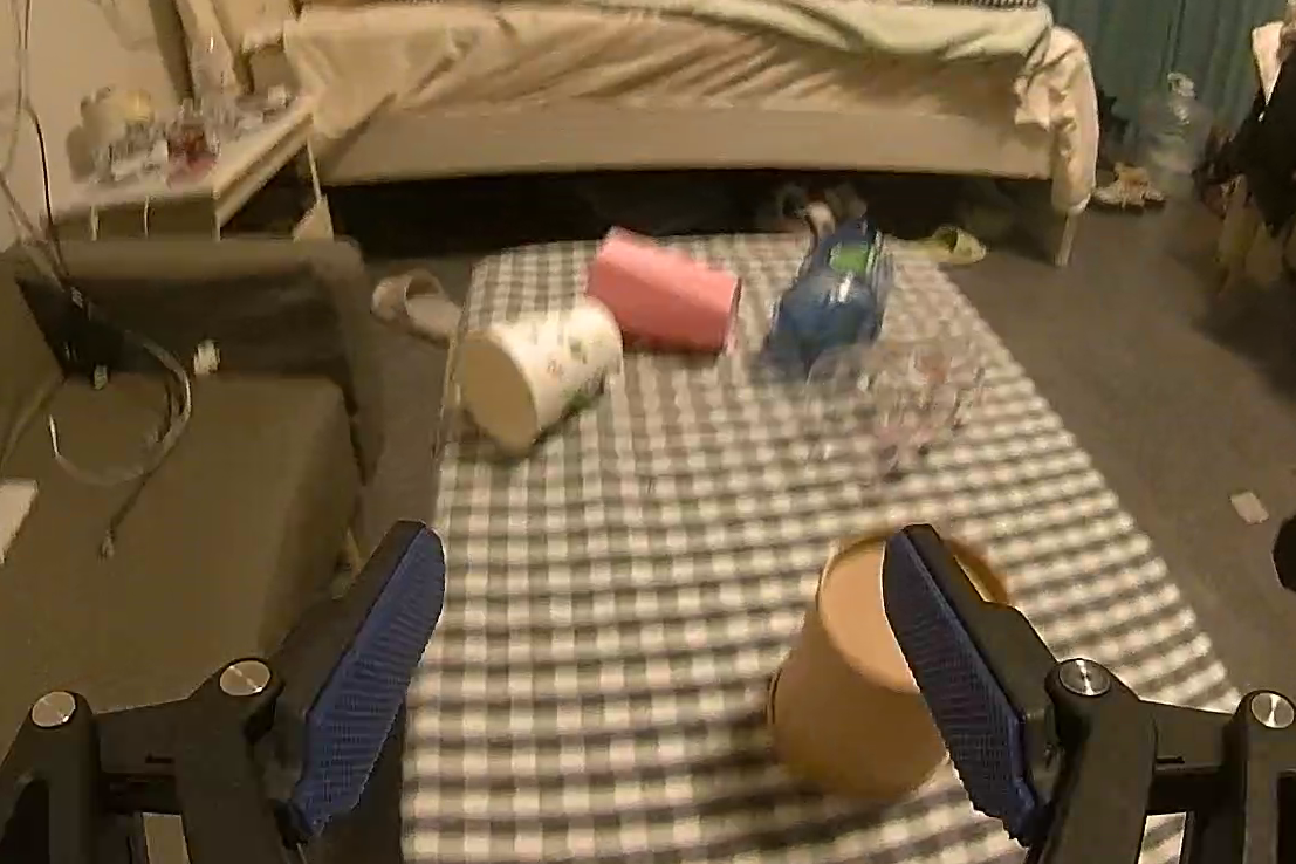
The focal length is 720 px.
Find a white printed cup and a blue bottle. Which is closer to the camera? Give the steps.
White printed cup: pixel (528, 370), depth ≈ 37.2 cm
Blue bottle: pixel (835, 301), depth ≈ 44.7 cm
Compare the depths: 37.2 < 44.7
Closer to the camera: white printed cup
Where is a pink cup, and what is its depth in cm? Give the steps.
Pixel: (665, 296)
Endpoints: (589, 268), (731, 328)
Size in the image = √((731 - 589)² + (328 - 268)²) = 154 px
Real size ≈ 10.1 cm
Distance = focal length × real size / size in the image = 720 × 10.1 / 154 = 47.2 cm
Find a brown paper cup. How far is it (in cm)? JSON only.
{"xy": [854, 729], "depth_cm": 22.0}
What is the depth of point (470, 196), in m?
1.865
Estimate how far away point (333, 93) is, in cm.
133.5
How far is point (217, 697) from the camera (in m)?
0.066
